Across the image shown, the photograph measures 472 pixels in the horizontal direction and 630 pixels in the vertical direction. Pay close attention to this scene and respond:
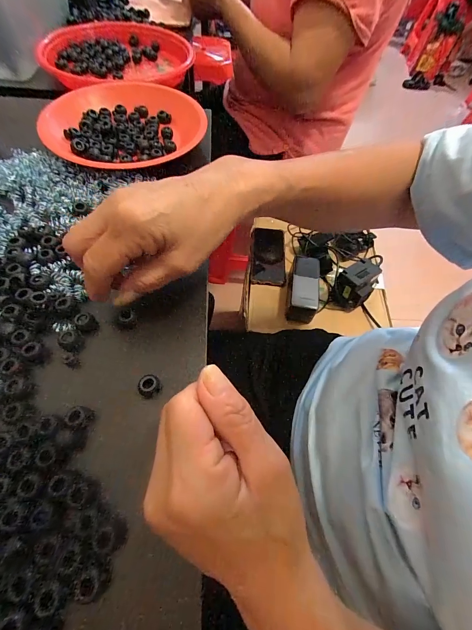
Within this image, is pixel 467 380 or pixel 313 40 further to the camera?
pixel 313 40

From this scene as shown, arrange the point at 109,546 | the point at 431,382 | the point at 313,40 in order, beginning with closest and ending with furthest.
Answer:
the point at 109,546 < the point at 431,382 < the point at 313,40

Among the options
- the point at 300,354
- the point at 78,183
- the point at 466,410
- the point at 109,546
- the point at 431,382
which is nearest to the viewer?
the point at 109,546

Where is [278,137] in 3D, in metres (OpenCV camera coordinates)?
(0.106, -0.441, 0.683)

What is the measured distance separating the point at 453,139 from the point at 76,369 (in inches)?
14.46

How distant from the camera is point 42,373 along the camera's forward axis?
0.202 meters

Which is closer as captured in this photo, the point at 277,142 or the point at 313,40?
the point at 313,40

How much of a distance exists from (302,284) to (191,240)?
14.87 inches

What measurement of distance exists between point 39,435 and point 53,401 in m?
0.022

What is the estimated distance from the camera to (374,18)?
49.6 cm

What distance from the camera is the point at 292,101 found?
603 mm

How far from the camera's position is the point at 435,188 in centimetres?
24.5

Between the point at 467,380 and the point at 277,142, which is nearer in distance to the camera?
the point at 467,380

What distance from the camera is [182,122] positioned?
395 mm

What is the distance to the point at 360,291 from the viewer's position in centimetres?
53.2

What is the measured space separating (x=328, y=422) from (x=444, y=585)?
0.454 ft

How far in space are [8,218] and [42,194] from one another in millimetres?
44

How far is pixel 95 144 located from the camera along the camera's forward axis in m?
0.338

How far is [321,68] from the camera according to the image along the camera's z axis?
0.541 meters

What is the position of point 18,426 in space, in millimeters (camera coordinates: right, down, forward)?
(-142, 73, 181)

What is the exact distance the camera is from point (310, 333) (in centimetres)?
45.9

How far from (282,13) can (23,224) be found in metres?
0.730

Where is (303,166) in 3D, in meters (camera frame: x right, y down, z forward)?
(0.055, -0.121, 0.226)
